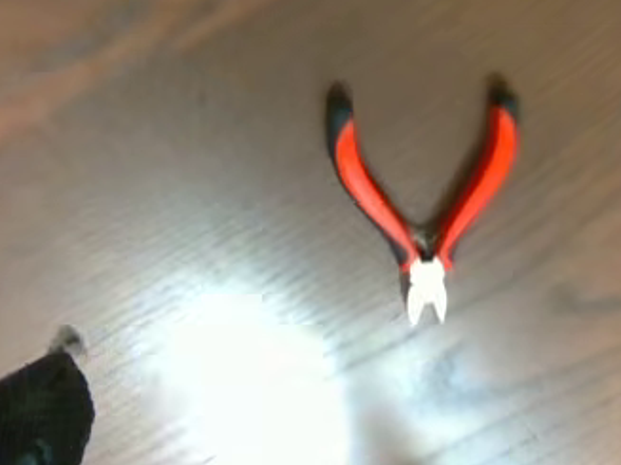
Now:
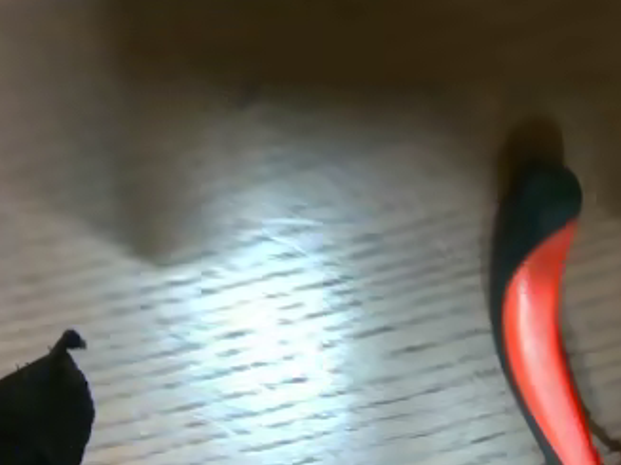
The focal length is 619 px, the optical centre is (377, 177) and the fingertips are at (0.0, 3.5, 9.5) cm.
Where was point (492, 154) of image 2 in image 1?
[316, 101]
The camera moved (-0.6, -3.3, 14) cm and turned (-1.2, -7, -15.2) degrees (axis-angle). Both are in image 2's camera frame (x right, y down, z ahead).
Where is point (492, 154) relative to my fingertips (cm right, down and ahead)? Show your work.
In image 1: (316, 101)
Lens distortion: small
Without the rotation = (316, 101) rotated by (1.2, 7, 15.2) degrees = (415, 85)
Parallax in x = 415 - 492 = -77 px
Pixels from centre = 415 - 377 = 38 px
Depth = (focal length * move right - pixels from centre * move ahead) / parallax = (619 * (-0.6) - 38 * 14) / (-77) = (-371.4 - 532) / (-77) = -903.4 / (-77) = 11.7 cm
Right of the camera = (x - centre x) * depth / focal length = (492 - 377) * 11.7 / 619 = 2.2 cm
Down from the camera = (y - centre y) * depth / focal length = (154 - 177) * 11.7 / 619 = -0.4 cm
Offset = (right, down, depth) - fingertips = (2.2, -0.4, 11.7) - (0.0, 3.5, 9.5) = (2.2, -3.9, 2.2) cm
Between the fingers? no
